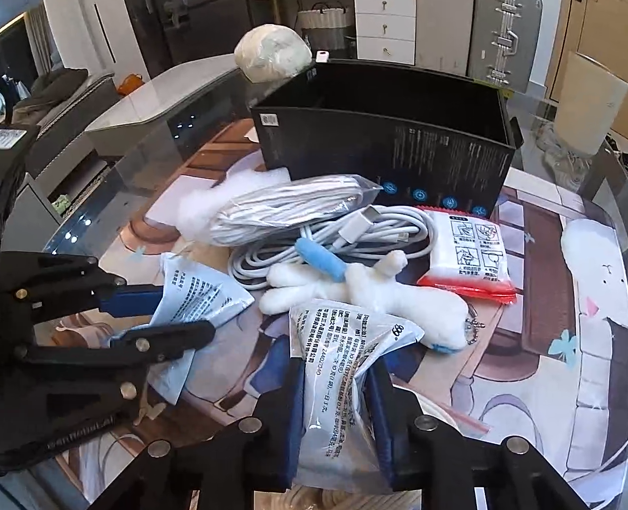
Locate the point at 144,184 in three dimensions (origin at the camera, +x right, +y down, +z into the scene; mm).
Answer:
(-188, -82, 294)

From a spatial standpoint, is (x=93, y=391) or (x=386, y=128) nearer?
(x=93, y=391)

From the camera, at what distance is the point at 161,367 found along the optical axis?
0.468ft

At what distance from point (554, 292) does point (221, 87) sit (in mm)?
556

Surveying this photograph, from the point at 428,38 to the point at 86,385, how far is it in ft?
5.979

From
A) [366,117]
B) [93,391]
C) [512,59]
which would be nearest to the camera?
[93,391]

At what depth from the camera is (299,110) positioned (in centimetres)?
18.2

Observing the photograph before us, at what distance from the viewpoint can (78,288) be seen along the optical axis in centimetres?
13.0

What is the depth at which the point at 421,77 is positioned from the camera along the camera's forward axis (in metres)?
0.222

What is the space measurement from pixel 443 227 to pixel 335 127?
0.298 ft

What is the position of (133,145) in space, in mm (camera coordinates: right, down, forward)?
(-579, -366, 808)

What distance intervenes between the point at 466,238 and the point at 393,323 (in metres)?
0.081

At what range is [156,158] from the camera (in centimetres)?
33.1

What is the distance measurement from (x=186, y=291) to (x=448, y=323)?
13.9 cm

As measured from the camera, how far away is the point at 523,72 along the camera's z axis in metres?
1.085

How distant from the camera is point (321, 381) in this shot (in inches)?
4.12

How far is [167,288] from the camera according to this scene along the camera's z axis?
15.3 centimetres

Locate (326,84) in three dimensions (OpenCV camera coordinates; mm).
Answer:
(9, -168, 264)

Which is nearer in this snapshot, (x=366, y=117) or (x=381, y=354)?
(x=381, y=354)

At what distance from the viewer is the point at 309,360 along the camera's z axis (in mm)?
111

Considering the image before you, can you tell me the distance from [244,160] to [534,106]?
448 mm

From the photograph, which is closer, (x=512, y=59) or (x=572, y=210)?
(x=572, y=210)

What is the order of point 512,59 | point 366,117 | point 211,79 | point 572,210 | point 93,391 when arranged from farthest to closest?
1. point 512,59
2. point 211,79
3. point 572,210
4. point 366,117
5. point 93,391
